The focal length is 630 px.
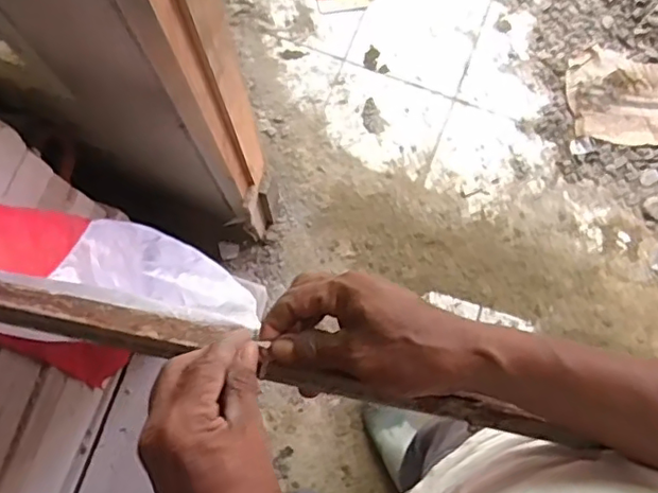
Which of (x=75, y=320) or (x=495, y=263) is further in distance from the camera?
(x=495, y=263)

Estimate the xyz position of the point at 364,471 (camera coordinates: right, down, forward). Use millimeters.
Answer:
(75, 477, 1347)

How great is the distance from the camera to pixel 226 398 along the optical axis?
1.294ft

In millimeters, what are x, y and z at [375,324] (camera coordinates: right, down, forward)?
(28, 48, 387)

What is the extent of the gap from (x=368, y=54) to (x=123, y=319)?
1270 mm

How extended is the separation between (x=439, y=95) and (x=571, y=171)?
359mm

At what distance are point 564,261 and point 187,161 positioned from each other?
0.895 metres

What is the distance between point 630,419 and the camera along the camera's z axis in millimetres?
375

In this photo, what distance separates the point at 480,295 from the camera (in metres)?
1.436

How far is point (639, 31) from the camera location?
5.015 feet

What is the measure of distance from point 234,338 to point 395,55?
4.269 feet

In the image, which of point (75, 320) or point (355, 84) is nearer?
point (75, 320)

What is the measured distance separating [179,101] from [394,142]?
84.5 cm

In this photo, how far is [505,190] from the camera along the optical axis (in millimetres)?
1494

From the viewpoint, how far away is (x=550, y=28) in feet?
5.085

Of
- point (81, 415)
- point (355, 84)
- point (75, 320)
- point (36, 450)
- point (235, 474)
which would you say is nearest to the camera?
point (235, 474)

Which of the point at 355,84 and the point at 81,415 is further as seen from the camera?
the point at 355,84

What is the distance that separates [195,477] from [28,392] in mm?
621

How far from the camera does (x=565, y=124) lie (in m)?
1.515

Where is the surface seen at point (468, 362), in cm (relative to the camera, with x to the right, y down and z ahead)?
(8.3, 6.9, 37.7)

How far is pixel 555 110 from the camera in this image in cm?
152.3

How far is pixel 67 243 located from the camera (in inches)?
26.69

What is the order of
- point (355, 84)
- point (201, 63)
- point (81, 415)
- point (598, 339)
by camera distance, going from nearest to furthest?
point (201, 63) → point (81, 415) → point (598, 339) → point (355, 84)
